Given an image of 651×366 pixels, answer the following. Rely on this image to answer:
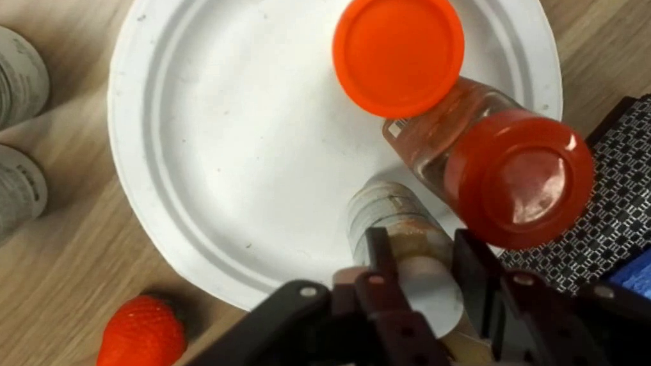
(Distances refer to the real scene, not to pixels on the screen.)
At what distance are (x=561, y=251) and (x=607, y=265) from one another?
2.0 centimetres

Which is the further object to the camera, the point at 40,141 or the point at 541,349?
the point at 40,141

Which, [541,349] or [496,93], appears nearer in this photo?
[541,349]

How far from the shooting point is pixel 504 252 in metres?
0.25

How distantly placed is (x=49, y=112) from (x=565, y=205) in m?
0.24

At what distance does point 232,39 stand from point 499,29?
4.91 inches

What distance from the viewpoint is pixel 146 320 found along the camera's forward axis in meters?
0.25

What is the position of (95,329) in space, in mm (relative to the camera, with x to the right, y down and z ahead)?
(-141, 90, 289)

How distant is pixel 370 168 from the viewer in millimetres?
254

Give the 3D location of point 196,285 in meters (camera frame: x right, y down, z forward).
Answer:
(-0.070, 0.055, 0.255)

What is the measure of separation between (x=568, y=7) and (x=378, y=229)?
0.16m

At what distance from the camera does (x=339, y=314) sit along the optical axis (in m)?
0.12

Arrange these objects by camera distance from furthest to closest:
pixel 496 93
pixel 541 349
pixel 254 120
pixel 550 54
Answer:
pixel 254 120 > pixel 550 54 > pixel 496 93 > pixel 541 349

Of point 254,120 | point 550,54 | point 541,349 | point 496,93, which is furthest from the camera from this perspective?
point 254,120

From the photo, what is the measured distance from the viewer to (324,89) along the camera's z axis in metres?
0.24

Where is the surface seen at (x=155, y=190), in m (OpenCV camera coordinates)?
(-0.084, 0.004, 0.235)

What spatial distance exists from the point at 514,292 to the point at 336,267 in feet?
0.53

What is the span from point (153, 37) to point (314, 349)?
0.16m

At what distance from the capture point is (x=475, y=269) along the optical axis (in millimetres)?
145

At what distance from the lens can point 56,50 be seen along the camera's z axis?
0.23 m

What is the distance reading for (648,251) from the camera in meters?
0.20

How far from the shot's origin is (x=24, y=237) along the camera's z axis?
10.44 inches

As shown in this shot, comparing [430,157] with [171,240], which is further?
[171,240]
